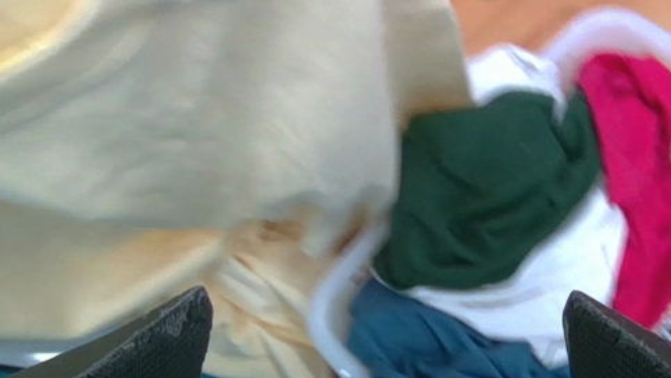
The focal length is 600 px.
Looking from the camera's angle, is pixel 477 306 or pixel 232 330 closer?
pixel 477 306

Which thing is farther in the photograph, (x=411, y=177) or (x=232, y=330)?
(x=232, y=330)

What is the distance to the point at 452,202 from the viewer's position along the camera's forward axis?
0.377m

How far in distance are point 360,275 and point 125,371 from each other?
0.325 metres

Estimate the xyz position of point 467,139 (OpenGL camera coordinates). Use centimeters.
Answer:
(8.5, 3.1, -38.1)

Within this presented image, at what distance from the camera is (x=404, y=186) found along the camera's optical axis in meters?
0.389

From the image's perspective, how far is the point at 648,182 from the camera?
0.416 meters

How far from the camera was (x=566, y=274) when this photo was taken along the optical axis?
380 mm

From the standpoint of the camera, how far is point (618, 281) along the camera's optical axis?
0.411m

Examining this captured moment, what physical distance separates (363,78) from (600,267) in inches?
8.38

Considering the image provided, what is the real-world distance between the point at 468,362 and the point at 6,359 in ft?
1.171

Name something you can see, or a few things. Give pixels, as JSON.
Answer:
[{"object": "shirt", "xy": [135, 97]}]

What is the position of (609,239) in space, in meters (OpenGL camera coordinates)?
(0.190, -0.035, -0.398)

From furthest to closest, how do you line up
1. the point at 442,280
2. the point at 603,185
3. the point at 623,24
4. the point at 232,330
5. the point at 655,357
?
the point at 232,330 > the point at 623,24 > the point at 603,185 > the point at 442,280 > the point at 655,357

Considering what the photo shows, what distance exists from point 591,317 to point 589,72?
0.354 m

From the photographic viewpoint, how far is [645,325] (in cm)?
42.0

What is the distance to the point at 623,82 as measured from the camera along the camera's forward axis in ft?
1.426

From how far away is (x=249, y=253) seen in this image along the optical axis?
1.585ft
